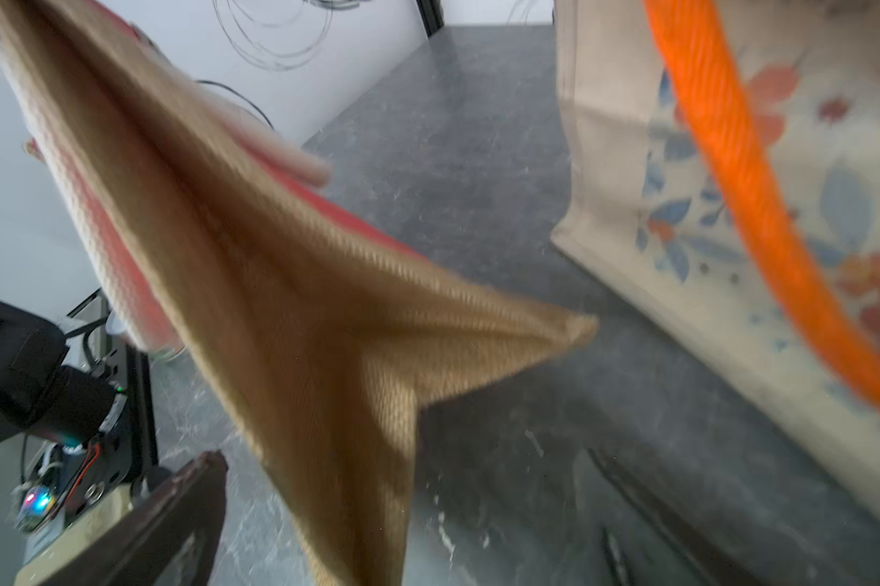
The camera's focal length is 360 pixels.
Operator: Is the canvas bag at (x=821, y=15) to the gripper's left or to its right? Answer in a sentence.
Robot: For alignment with the canvas bag at (x=821, y=15), the direction of travel is right.
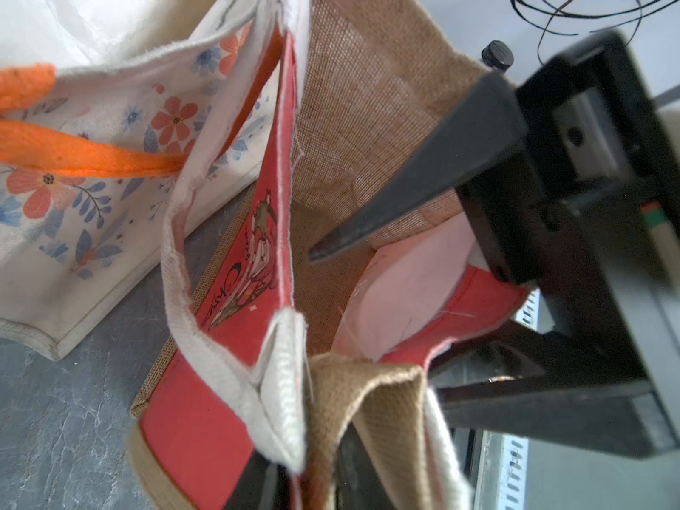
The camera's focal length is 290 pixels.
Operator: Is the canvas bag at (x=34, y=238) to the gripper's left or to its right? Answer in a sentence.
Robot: For alignment with the canvas bag at (x=34, y=238), the direction of travel is left.
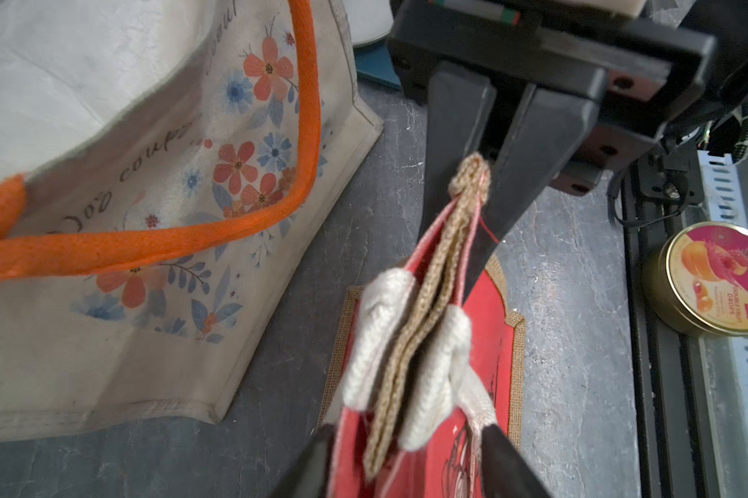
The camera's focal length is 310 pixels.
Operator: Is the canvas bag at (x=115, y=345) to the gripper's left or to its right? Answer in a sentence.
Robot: For alignment with the canvas bag at (x=115, y=345), the direction of travel is left.
